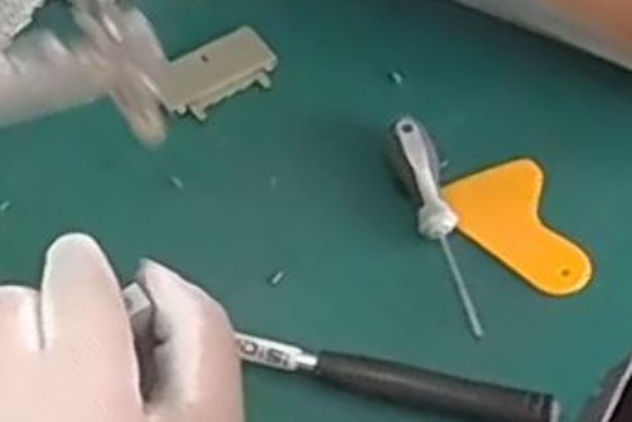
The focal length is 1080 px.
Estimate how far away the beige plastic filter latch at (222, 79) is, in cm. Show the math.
Edge pixels: (165, 103), (271, 48)
Actual size across the view ≈ 8.4 cm
Apparent size = √((271 − 165)² + (103 − 48)²) = 119 px
Depth = focal length × actual size ÷ apparent size = 1080 × 8.4 ÷ 119 = 76.2 cm
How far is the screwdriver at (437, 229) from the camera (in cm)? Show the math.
Edge pixels: (400, 117), (481, 338)
Actual size across the view ≈ 14.6 cm
Apparent size = √((481 − 400)² + (338 − 117)²) = 235 px
Depth = focal length × actual size ÷ apparent size = 1080 × 14.6 ÷ 235 = 67.1 cm
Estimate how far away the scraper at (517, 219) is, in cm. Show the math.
Edge pixels: (496, 165), (566, 297)
Actual size across the view ≈ 9.3 cm
Apparent size = √((566 − 496)² + (297 − 165)²) = 149 px
Depth = focal length × actual size ÷ apparent size = 1080 × 9.3 ÷ 149 = 67.4 cm
